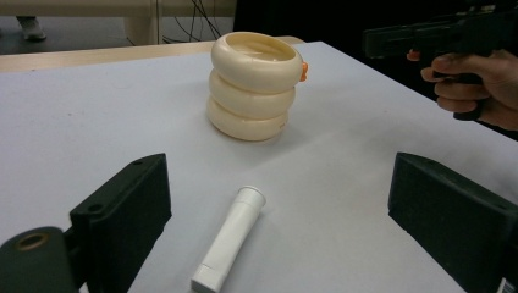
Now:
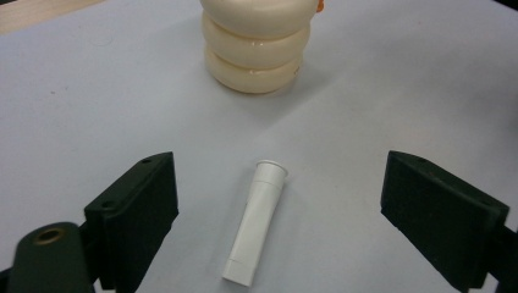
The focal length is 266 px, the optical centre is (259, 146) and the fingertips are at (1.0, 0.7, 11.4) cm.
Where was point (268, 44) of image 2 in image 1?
[260, 98]
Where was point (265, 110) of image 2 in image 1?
[252, 154]
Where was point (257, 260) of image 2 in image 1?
[227, 269]
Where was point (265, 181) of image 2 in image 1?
[246, 202]
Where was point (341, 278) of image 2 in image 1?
out of view
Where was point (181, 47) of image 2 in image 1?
[188, 99]
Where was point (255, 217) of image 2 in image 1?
[232, 231]
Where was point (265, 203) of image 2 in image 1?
[243, 221]
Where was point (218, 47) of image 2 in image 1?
[219, 95]
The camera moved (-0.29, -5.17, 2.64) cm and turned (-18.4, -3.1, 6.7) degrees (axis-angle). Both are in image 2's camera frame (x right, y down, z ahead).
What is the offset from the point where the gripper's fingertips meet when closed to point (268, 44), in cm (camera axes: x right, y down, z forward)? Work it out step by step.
Same point in image 1: (260, 98)
Lens distortion: small
Corrected for the turn = (260, 98) rotated by (18.4, 3.1, -6.7) degrees = (264, 0)
Parallax in y = 0 - 44 = -44 px
Pixels from centre = 0 - 146 = -146 px
Depth = (focal length · move down - pixels from centre · move ahead) / parallax = (266 · (-5.17) - (-146) · 2.64) / (-44) = (-1375.22 - (-385.44)) / (-44) = -989.78 / (-44) = 22.5 cm
Right of the camera = (x - centre x) · depth / focal length = (268 - 259) · 22.5 / 266 = 0.8 cm
Down from the camera = (y - centre y) · depth / focal length = (44 - 146) · 22.5 / 266 = -8.6 cm
From the fingertips = (right, down, depth) - fingertips = (0.8, -8.6, 22.5) - (1.0, 0.7, 11.4) = (-0.2, -9.3, 11.1) cm
Between the fingers? no
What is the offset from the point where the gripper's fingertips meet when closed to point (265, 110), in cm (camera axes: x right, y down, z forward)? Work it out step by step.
Same point in image 1: (252, 154)
Lens distortion: small
Corrected for the turn = (252, 154) rotated by (18.4, 3.1, -6.7) degrees = (262, 66)
Parallax in y = 66 - 110 = -44 px
Pixels from centre = 66 - 146 = -80 px
Depth = (focal length · move down - pixels from centre · move ahead) / parallax = (266 · (-5.17) - (-80) · 2.64) / (-44) = (-1375.22 - (-211.2)) / (-44) = -1164.02 / (-44) = 26.5 cm
Right of the camera = (x - centre x) · depth / focal length = (265 - 259) · 26.5 / 266 = 0.6 cm
Down from the camera = (y - centre y) · depth / focal length = (110 - 146) · 26.5 / 266 = -3.6 cm
From the fingertips = (right, down, depth) - fingertips = (0.6, -3.6, 26.5) - (1.0, 0.7, 11.4) = (-0.4, -4.3, 15.1) cm
Between the fingers? no
